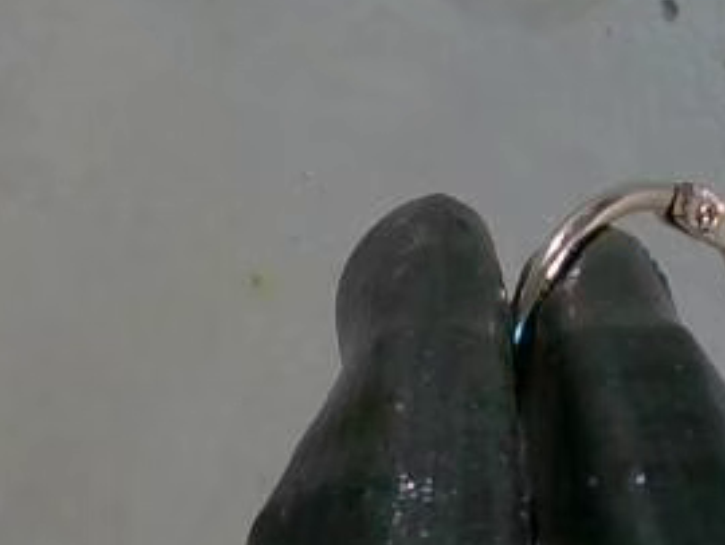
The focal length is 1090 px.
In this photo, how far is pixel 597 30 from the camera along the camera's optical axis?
435 millimetres

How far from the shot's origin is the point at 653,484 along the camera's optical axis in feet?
0.21

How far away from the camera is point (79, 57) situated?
56.2 cm

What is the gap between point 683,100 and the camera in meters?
0.42

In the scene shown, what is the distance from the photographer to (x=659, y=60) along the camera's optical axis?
1.394 feet

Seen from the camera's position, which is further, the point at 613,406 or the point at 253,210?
the point at 253,210

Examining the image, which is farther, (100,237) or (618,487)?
(100,237)

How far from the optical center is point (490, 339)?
0.247 ft

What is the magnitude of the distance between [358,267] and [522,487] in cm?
3.1

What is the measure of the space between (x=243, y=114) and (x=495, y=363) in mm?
457

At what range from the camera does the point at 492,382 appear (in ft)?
0.23

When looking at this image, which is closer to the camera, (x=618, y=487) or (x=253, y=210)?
(x=618, y=487)

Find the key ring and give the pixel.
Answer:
[651, 285]

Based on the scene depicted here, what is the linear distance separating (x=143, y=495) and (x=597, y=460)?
53.8 centimetres

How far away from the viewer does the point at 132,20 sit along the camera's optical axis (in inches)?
21.35

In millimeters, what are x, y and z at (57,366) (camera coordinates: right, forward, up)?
(-164, 596, -50)

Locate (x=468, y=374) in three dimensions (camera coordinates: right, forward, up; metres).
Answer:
(0.007, 0.071, -0.007)

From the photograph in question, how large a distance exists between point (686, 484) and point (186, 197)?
492 millimetres
